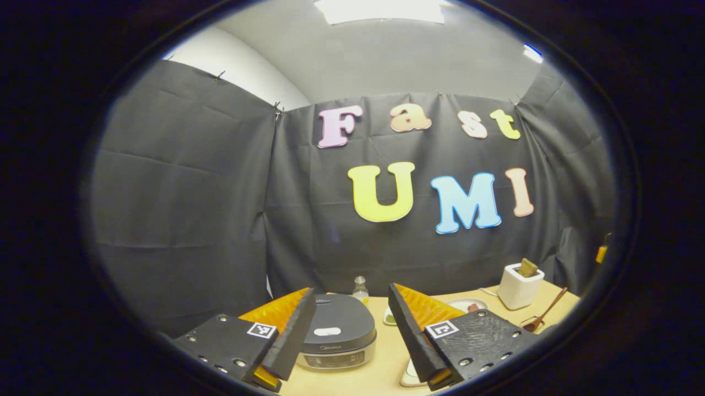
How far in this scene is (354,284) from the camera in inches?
33.67

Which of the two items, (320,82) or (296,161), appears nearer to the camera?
(296,161)

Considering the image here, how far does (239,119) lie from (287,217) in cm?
82.6

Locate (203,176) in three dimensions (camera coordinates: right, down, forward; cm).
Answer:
(-75.0, -13.4, 64.2)

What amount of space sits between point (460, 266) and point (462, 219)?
27.9cm

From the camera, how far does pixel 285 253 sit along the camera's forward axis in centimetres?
96.0

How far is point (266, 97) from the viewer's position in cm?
169.6

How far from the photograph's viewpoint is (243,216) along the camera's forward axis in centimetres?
86.9

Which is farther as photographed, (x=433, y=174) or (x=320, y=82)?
(x=320, y=82)

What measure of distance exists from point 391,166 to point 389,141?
0.644ft

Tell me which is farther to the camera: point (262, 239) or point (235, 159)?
point (262, 239)

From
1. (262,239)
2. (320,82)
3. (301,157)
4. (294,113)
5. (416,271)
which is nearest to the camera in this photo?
(416,271)

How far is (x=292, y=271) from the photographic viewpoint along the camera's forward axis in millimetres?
942

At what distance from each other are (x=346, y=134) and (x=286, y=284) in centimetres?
115.5

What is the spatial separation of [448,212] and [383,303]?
60.4cm

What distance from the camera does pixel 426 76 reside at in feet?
6.035

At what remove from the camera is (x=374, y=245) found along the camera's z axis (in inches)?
33.85

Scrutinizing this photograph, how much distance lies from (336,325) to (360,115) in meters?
1.240

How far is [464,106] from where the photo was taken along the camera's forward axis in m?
0.849

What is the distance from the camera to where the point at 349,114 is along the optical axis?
3.570ft

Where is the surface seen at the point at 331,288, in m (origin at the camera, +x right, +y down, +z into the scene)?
(-0.121, 0.572, 0.882)

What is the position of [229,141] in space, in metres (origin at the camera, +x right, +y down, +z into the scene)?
(-0.741, -0.405, 0.812)

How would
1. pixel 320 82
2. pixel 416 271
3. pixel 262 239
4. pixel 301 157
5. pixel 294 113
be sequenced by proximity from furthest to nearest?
pixel 320 82
pixel 294 113
pixel 301 157
pixel 262 239
pixel 416 271
